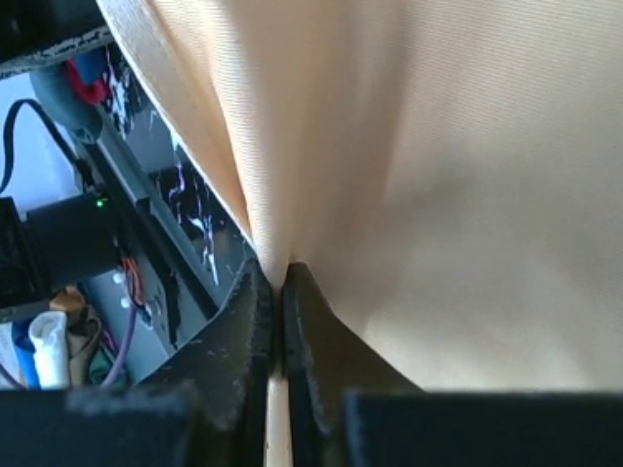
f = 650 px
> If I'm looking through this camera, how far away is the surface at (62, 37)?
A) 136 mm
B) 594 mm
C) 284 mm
A) 136 mm
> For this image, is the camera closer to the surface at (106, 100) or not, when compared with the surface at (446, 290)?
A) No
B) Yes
A) No
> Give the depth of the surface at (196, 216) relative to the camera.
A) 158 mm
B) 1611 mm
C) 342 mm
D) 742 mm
C) 342 mm
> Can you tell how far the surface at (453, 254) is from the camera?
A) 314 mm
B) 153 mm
B) 153 mm
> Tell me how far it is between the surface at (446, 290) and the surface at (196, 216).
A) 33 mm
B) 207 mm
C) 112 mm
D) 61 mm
B) 207 mm
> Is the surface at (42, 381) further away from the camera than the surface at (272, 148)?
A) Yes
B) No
A) Yes
